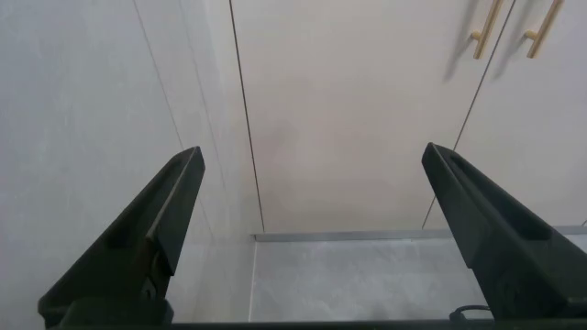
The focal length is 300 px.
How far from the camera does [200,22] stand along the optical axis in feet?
1.19

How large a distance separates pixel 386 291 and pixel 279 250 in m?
0.30

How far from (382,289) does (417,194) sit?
0.876ft

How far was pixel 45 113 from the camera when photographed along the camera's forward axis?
14.3cm

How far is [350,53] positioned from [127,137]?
357 mm

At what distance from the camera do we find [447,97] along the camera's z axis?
0.51 meters

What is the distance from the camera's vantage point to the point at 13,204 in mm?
128

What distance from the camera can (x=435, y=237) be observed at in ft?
2.84

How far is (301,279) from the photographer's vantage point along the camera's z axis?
77.5cm

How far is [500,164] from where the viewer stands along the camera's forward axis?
24.74 inches

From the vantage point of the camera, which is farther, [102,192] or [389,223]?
[389,223]

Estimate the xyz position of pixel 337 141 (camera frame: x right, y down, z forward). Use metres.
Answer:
(0.084, -0.053, 0.569)

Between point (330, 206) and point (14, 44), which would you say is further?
point (330, 206)

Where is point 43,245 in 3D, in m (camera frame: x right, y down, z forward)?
(-0.119, 0.036, 0.141)

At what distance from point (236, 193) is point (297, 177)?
0.441ft

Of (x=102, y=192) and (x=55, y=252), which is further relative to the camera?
(x=102, y=192)

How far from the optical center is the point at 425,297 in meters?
0.74

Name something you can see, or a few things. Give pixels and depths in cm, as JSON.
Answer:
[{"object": "grey floor", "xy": [367, 275], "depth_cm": 78.7}]
